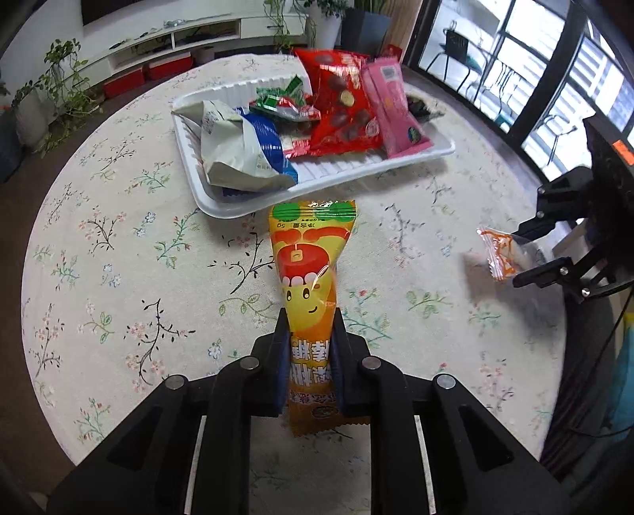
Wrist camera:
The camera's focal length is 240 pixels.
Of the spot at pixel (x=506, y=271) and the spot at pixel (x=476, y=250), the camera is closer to the spot at pixel (x=506, y=271).
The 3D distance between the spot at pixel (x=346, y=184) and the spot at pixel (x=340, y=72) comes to 10.4 centimetres.
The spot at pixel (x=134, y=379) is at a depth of 11.0 centimetres.
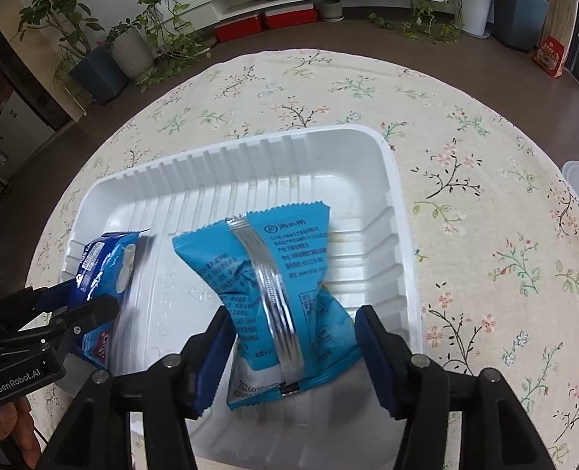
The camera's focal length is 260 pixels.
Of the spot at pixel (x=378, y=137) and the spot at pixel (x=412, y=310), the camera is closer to the spot at pixel (x=412, y=310).
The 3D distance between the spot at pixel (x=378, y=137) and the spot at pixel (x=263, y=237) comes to 9.3 centimetres.
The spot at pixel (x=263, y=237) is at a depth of 12.1 centimetres.
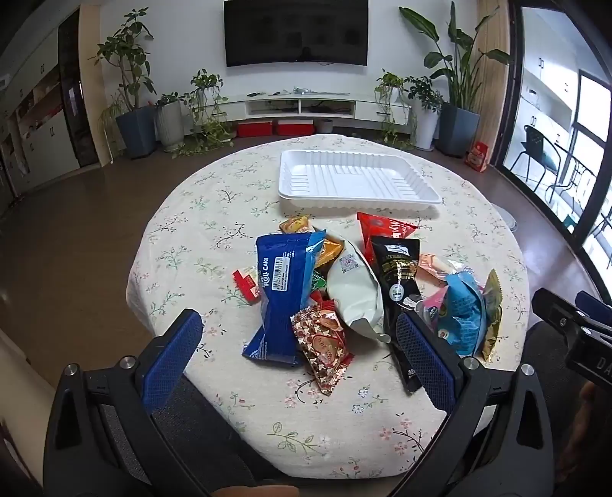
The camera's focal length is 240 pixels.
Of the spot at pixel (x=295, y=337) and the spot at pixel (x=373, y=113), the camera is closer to the spot at pixel (x=295, y=337).
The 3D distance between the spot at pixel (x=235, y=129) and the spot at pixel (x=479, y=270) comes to 227.3 centimetres.
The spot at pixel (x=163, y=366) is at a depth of 6.4 centimetres.
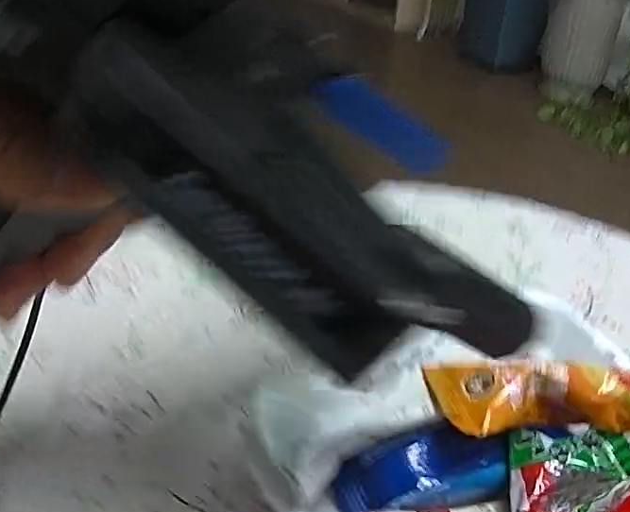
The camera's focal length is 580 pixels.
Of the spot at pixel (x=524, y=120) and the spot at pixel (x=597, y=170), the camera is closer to the spot at pixel (x=597, y=170).
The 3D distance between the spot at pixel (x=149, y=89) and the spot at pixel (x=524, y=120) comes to 199.8 centimetres.
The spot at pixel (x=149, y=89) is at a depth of 8.8 centimetres.
